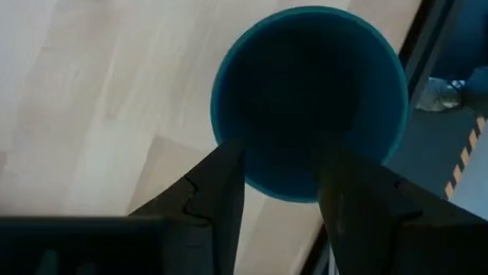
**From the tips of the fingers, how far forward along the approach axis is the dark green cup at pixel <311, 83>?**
About 10.5 centimeters

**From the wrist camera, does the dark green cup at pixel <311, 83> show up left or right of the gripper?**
Right

